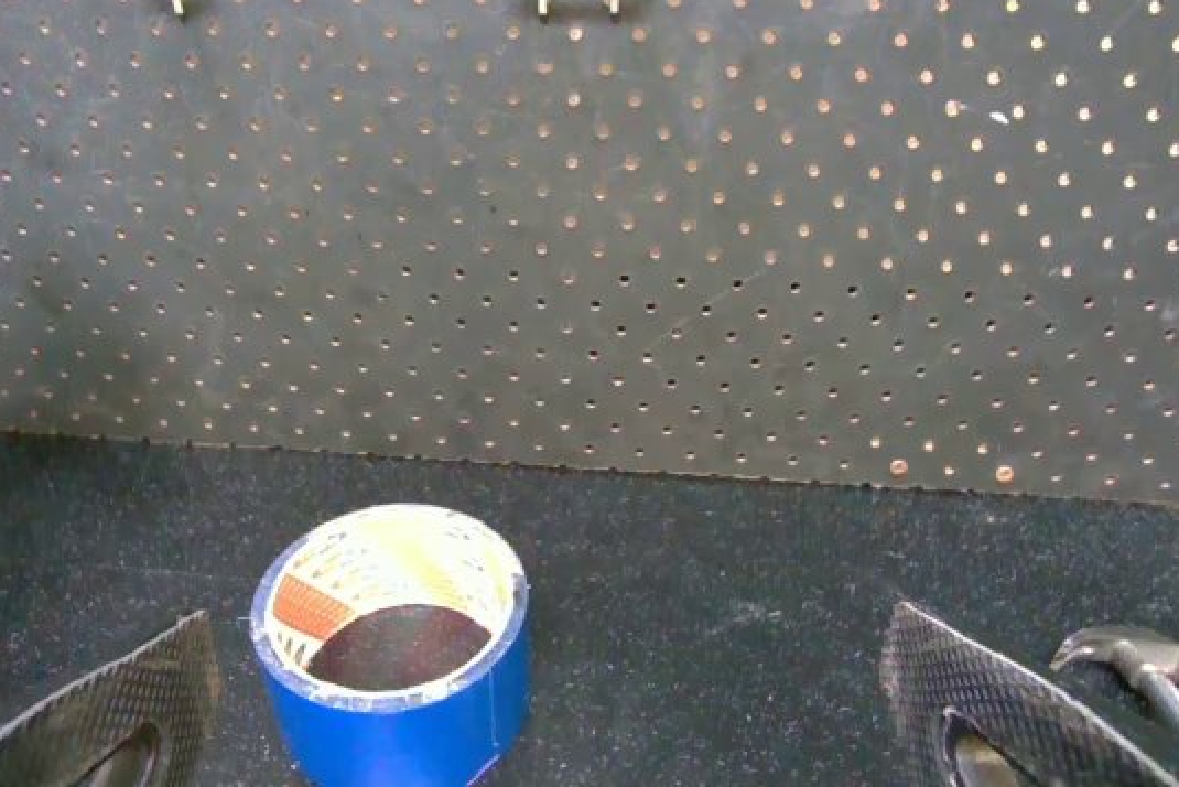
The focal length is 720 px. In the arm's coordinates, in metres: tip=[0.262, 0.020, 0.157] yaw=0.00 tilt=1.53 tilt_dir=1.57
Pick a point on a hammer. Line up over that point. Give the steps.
Hammer: pixel (1155, 660)
Spot straight below the gripper: below the image
Gap right in the image ≈ 0.223 m
Gap up in the image ≈ 0.114 m
Image right, in the arm's axes = (cos(yaw), sin(yaw)) = (cos(0.00), sin(0.00)) = (1.000, 0.000)
Image up, in the arm's axes = (-sin(yaw), cos(yaw)) = (0.000, 1.000)
Move = gap right · image right + gap up · image up = 0.223 · (1.000, 0.000) + 0.114 · (0.000, 1.000) = (0.223, 0.114) m
Goal = tip + move = (0.262, 0.020) + (0.223, 0.114) = (0.485, 0.134) m
Length of the move = √(0.223² + 0.114²) = 0.250 m
Already lined up (within 0.02 m)? 0.250 ≥ 0.02, so no
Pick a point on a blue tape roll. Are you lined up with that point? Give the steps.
Blue tape roll: pixel (393, 642)
Spot straight below the gripper: below the image
Gap right in the image ≈ -0.064 m
Gap up in the image ≈ 0.124 m
Image right, in the arm's axes = (cos(yaw), sin(yaw)) = (cos(0.00), sin(0.00)) = (1.000, 0.000)
Image up, in the arm's axes = (-sin(yaw), cos(yaw)) = (0.000, 1.000)
Move = gap right · image right + gap up · image up = -0.064 · (1.000, 0.000) + 0.124 · (0.000, 1.000) = (-0.064, 0.124) m
Goal = tip + move = (0.262, 0.020) + (-0.064, 0.124) = (0.198, 0.144) m
Length of the move = √((-0.064)² + 0.124²) = 0.140 m
Lined up (within 0.02 m)? 0.140 ≥ 0.02, so no
